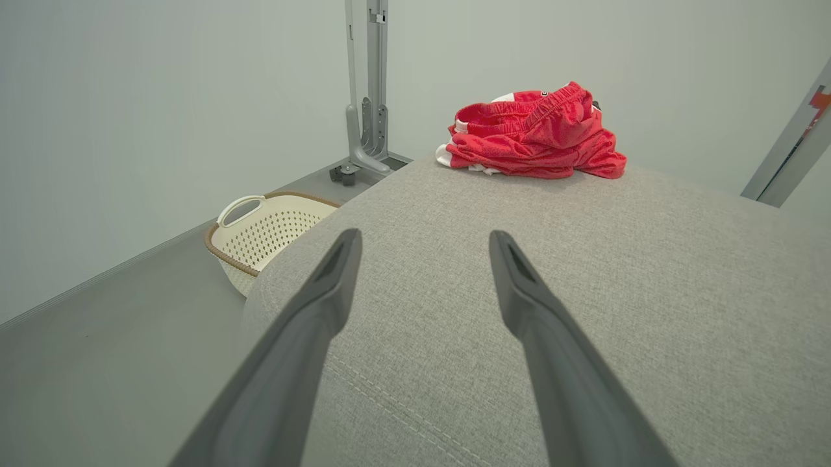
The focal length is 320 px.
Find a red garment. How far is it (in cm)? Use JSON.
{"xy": [537, 137], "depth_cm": 35.0}
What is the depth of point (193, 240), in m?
0.754
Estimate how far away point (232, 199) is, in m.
0.759
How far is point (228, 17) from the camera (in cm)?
60.9
